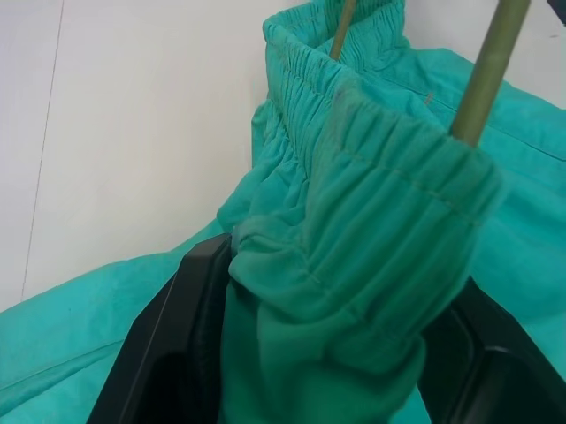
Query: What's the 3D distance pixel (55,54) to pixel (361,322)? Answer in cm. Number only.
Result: 34.4
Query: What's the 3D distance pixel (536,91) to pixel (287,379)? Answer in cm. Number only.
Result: 19.4
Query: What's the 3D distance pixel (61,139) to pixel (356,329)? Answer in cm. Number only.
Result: 26.4
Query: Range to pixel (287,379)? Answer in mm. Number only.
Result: 63
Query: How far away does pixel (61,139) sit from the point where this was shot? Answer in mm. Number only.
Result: 246
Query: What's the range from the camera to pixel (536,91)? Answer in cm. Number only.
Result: 17.5
